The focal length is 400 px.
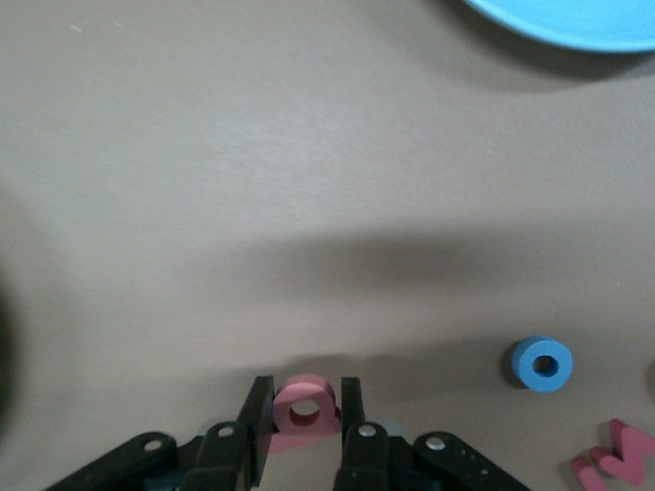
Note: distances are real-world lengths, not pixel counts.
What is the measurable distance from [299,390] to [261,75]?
0.457 feet

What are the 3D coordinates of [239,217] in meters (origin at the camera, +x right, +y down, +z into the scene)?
(-0.043, -0.015, 0.188)

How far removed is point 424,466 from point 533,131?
0.149 m

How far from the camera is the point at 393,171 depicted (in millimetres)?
183

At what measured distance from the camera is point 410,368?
0.192m

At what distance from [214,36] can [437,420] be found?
211 mm

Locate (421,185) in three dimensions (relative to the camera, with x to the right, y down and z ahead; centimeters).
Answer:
(4.2, -3.0, 18.3)

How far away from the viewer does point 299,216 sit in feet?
0.613

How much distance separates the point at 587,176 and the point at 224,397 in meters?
0.202

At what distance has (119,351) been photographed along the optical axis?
197 millimetres

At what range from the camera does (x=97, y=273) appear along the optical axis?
194 millimetres

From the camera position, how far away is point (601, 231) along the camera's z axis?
0.594 ft

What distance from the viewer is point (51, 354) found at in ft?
0.652

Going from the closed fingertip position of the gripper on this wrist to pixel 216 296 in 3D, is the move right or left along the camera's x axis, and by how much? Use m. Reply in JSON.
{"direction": "left", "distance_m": 0.045}

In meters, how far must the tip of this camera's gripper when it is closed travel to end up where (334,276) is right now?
0.057

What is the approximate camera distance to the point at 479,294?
187mm

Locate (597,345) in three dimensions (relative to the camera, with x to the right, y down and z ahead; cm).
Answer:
(12.6, 4.5, 18.6)

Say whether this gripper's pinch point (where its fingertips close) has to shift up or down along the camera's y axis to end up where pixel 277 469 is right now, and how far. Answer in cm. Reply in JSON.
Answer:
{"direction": "down", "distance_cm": 4.9}

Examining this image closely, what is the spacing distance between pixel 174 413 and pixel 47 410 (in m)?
0.066

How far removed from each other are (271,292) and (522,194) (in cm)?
12.5

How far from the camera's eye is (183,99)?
18.3cm

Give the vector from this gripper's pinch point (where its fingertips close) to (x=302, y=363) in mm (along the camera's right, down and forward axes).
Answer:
(-3, -7, 30)
